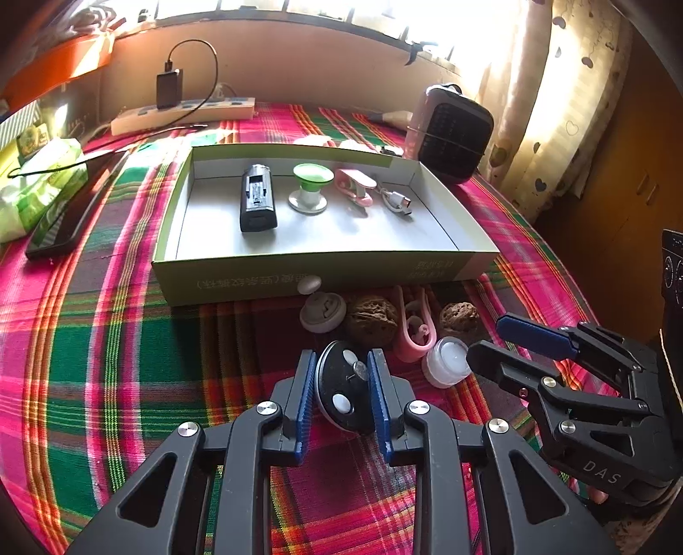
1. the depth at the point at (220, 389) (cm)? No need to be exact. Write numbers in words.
Eleven centimetres.
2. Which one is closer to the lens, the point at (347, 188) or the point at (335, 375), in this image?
The point at (335, 375).
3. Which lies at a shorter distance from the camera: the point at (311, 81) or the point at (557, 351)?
The point at (557, 351).
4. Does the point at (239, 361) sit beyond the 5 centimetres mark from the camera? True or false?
True.
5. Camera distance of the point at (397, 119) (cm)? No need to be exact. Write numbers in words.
Forty-six centimetres.
